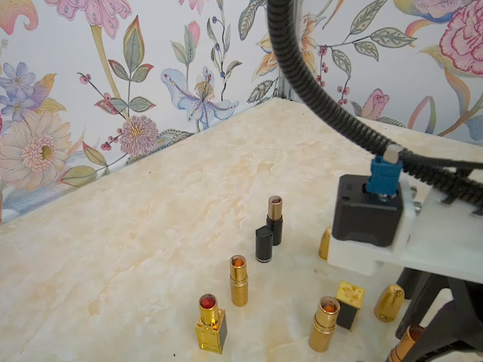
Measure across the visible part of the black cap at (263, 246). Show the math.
Physical size ~ 4.3 cm
Edge pixels: (263, 262), (264, 226)
Size in the image = sqrt((264 - 263)**2 + (262 - 226)**2) = 36 px
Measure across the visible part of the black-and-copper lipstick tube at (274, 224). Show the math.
Physical size ~ 6.2 cm
Edge pixels: (274, 195), (274, 245)
Size in the image = 245 - 195 = 50 px
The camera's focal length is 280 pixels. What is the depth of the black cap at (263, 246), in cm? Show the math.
Distance = focal length * physical size / size in the image = 280 * 4.3 / 36 = 33.4 cm
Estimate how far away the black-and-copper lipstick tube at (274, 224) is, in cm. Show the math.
Distance = focal length * physical size / size in the image = 280 * 6.2 / 50 = 34.7 cm
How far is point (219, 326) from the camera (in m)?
0.25
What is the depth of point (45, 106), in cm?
46.8
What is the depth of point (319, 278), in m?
0.33
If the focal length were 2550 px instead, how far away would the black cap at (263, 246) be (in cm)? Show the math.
Distance = focal length * physical size / size in the image = 2550 * 4.3 / 36 = 304.6 cm
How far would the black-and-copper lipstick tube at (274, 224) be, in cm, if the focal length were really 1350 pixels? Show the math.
Distance = focal length * physical size / size in the image = 1350 * 6.2 / 50 = 167.4 cm
